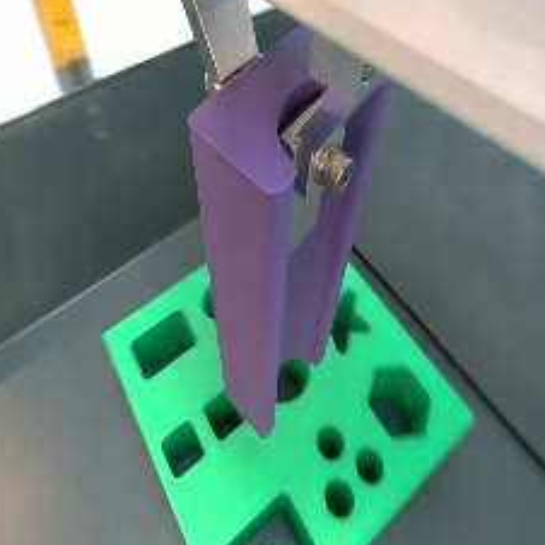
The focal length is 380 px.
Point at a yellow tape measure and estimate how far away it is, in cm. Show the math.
Location: (49, 22)
Edges: (45, 34), (77, 24)
Size in the image = sqrt((77 - 45)^2 + (34 - 24)^2) = 34 px
Actual size: about 3.1 cm
Depth = focal length * actual size / size in the image = 380 * 3.1 / 34 = 34.6 cm
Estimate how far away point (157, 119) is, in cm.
39.8
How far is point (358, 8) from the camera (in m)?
0.071
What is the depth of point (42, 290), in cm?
39.4
